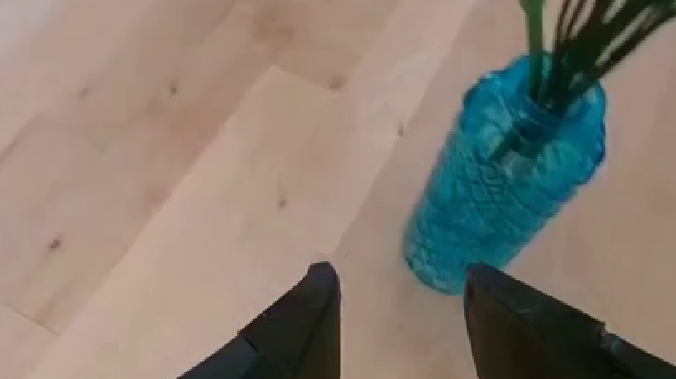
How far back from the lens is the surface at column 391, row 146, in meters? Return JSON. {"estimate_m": 0.322}
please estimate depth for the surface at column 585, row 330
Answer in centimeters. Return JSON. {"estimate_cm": 7.4}
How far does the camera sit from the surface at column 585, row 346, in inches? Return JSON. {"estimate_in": 2.7}
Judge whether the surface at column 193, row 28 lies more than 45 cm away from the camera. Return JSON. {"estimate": false}
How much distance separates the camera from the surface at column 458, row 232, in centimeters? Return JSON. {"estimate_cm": 22.9}
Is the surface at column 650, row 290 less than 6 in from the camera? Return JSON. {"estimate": false}
